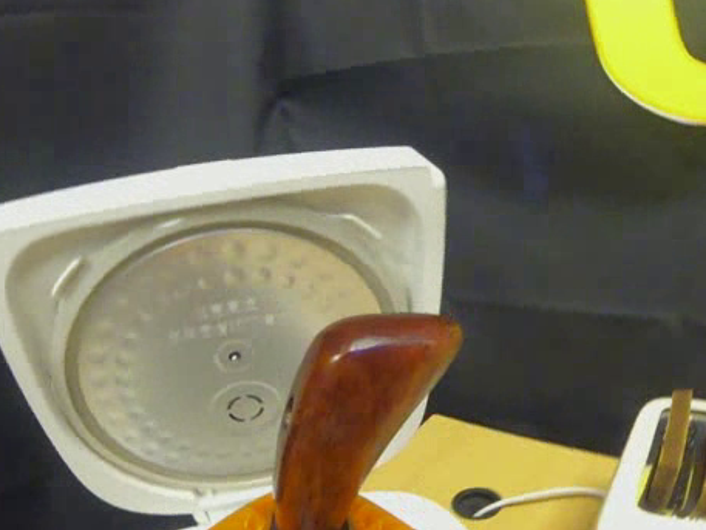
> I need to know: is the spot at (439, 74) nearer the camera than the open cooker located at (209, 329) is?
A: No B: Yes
A
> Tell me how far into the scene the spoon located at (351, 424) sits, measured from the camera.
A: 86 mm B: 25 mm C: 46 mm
A
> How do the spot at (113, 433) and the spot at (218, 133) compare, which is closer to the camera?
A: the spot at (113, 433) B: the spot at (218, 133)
A
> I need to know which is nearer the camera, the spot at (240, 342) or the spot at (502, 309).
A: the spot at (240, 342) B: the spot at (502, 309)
A
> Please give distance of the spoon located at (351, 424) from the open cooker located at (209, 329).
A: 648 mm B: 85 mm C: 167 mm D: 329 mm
C
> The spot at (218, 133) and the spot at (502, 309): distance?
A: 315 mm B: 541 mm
B
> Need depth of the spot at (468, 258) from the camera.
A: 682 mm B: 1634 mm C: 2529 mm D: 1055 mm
A
